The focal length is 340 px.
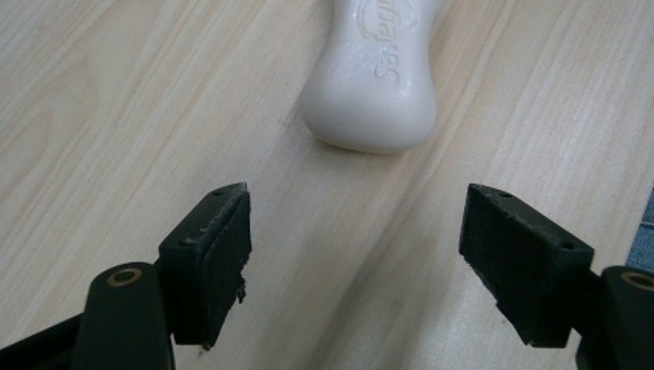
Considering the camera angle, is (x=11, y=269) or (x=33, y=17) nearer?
(x=11, y=269)

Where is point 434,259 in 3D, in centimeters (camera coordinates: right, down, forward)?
(4.3, 3.0, 13.4)

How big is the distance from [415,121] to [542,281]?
0.225 feet

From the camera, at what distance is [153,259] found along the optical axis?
14.1 cm

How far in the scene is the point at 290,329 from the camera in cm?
13.2

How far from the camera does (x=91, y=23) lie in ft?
0.554

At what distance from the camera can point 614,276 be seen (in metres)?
0.062

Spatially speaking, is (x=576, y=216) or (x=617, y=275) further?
(x=576, y=216)

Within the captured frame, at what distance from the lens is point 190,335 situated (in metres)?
0.071

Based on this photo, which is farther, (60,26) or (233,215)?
(60,26)

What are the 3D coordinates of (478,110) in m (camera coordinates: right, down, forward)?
(0.066, -0.033, 0.145)

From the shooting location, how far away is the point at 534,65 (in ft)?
0.483

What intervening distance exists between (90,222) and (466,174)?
165 millimetres

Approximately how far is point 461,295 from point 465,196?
1.55 inches

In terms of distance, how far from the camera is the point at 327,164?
0.475 ft

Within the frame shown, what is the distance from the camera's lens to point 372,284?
0.438 ft

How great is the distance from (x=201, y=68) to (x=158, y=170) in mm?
52

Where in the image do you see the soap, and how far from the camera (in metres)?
(378, 76), 0.119 metres
